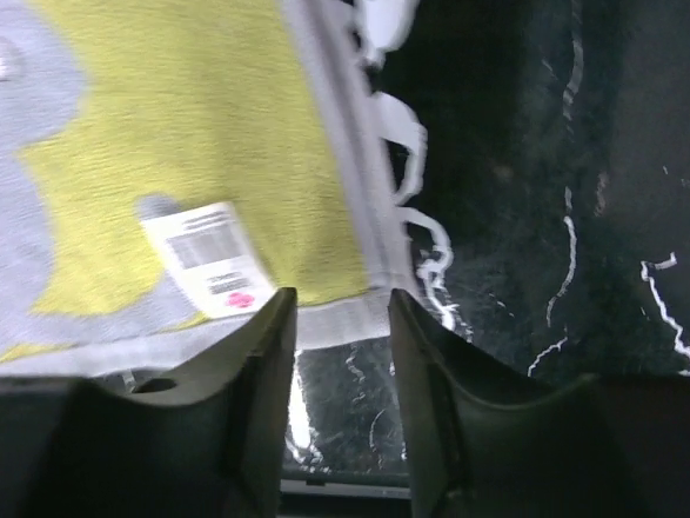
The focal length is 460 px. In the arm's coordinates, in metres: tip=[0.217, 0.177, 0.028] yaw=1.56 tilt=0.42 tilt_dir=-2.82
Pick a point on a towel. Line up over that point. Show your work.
Towel: at (146, 85)
Where the gripper would land: (348, 280)
Gap right in the picture: about -0.059 m
Gap up in the picture: about 0.064 m
Picture right, in the arm's axes = (cos(yaw), sin(yaw)) = (cos(1.56), sin(1.56)) = (0.011, 1.000)
Picture up, in the arm's axes = (-sin(yaw), cos(yaw)) = (-1.000, 0.011)
Move = gap right * picture right + gap up * picture up = -0.059 * (0.011, 1.000) + 0.064 * (-1.000, 0.011) = (-0.065, -0.058) m
Goal = tip + move = (0.217, 0.177) + (-0.065, -0.058) = (0.152, 0.119) m
Length of the move = sqrt((-0.065)^2 + (-0.058)^2) = 0.087 m
Lined up to begin with (within 0.02 m)? 0.087 >= 0.02, so no
